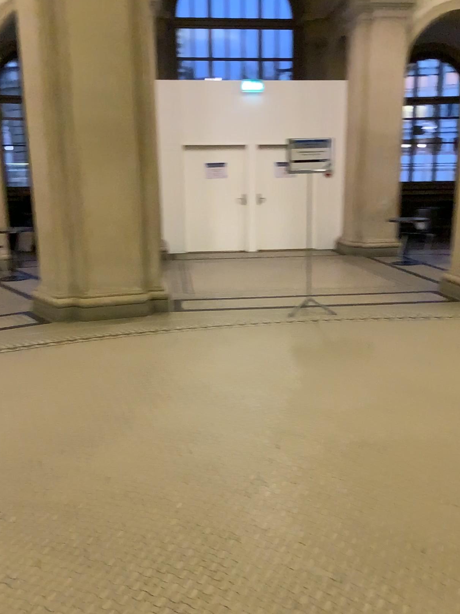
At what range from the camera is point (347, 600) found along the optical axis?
197 centimetres

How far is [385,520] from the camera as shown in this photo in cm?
242

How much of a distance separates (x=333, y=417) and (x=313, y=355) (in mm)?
1191

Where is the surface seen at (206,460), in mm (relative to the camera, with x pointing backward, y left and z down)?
(-2967, 119, 762)

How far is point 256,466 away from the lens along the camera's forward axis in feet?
9.52

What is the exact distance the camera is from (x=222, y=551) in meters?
2.24

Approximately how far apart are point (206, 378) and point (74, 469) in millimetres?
1458

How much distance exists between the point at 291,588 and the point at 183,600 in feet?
1.21

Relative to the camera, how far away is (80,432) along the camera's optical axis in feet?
10.9

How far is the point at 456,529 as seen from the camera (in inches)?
92.5

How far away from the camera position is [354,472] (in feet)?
9.29

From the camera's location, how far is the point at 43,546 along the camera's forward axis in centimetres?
228

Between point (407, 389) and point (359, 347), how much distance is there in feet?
3.16

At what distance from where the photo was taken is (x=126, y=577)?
2.09m

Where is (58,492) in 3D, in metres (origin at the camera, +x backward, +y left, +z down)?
(-2.68, 0.76, 0.83)

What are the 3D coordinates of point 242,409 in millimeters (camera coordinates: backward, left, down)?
(-3626, -78, 621)
